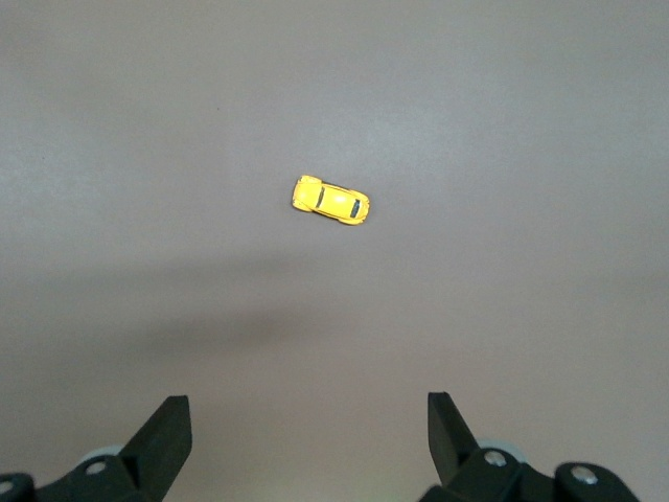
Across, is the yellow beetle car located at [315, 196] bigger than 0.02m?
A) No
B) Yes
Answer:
B) Yes
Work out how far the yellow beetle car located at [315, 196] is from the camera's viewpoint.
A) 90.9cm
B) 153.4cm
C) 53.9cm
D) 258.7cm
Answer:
C) 53.9cm
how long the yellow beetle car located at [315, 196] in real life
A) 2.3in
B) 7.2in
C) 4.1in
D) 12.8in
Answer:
C) 4.1in
